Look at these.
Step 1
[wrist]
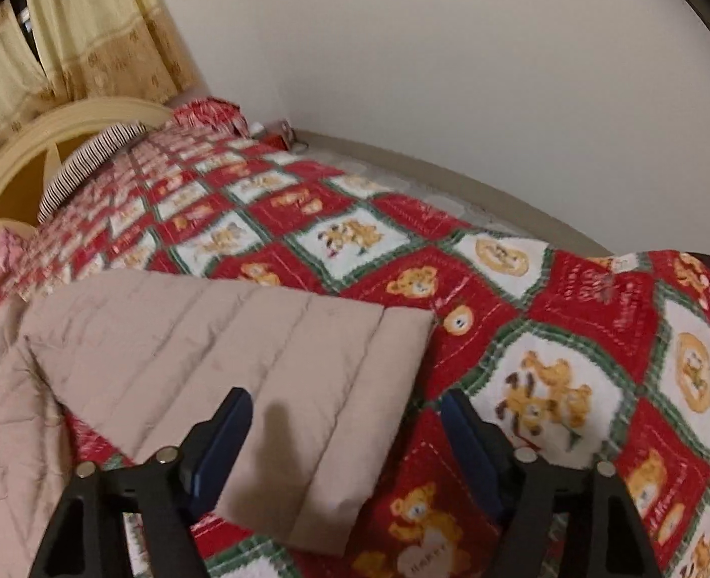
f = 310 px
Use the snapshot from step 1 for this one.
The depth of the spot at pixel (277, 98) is 155.5 centimeters.
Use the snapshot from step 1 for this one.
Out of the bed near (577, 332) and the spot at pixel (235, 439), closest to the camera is the spot at pixel (235, 439).
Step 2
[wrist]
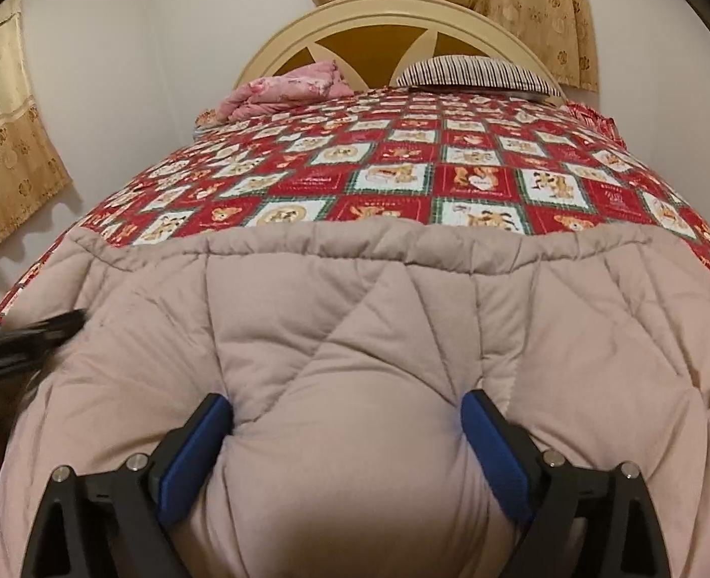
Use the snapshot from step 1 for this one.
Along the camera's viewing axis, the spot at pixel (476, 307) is 17.1 centimeters out.
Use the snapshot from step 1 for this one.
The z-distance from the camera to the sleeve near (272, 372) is 14.1 centimeters.
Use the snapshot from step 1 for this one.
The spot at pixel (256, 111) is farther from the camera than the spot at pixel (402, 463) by 141.0 centimeters.
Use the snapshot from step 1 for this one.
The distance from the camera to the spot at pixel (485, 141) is 88.5 centimeters.
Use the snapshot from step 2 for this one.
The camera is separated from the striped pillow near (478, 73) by 86.0 centimeters.
